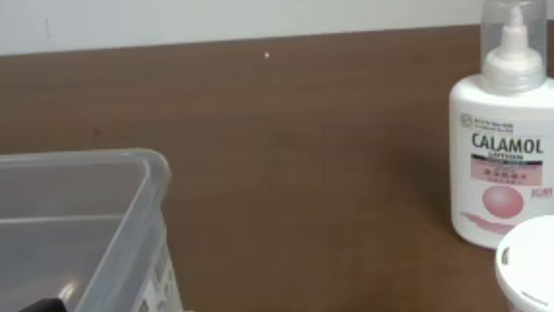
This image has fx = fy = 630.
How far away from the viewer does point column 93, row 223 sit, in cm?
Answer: 31.4 centimetres
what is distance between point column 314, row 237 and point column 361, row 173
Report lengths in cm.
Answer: 6.6 centimetres
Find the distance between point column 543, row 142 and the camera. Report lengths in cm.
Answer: 28.8 centimetres
